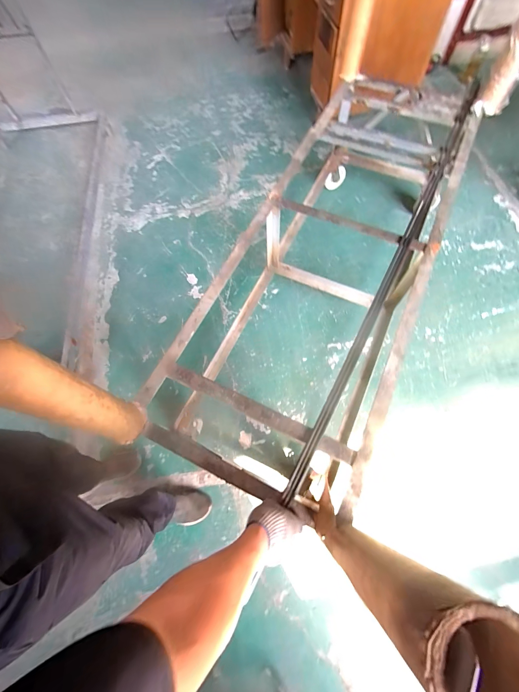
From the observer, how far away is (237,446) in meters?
1.264

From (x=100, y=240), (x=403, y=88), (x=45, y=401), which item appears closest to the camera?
(x=45, y=401)

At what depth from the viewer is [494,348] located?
1409 mm

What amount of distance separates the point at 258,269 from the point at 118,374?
94.3 cm

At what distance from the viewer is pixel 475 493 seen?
1.181 meters

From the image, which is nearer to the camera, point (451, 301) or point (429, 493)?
point (429, 493)

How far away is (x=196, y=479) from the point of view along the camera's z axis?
3.999 ft

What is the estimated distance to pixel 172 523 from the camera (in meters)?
1.159

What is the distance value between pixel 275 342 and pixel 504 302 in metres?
1.219

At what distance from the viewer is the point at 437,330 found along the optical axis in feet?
4.808

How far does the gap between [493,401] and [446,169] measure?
3.279ft

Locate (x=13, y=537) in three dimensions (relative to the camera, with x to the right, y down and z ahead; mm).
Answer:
(-390, 304, 464)

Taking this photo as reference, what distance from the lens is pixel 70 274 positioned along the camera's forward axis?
1.661 m

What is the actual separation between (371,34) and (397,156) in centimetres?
89.4

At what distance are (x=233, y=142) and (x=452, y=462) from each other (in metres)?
2.273

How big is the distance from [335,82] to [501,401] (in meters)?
1.788

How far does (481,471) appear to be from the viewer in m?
1.215

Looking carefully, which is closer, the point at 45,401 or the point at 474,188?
the point at 45,401

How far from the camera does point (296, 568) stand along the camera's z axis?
124.2 centimetres

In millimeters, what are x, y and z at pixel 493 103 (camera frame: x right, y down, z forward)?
(948, -984, 1189)

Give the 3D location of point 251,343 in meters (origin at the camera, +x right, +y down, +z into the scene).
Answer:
(-0.038, -0.011, 1.465)

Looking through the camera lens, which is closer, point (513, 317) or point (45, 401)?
point (45, 401)

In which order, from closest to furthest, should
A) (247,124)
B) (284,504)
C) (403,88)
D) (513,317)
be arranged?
1. (284,504)
2. (403,88)
3. (513,317)
4. (247,124)
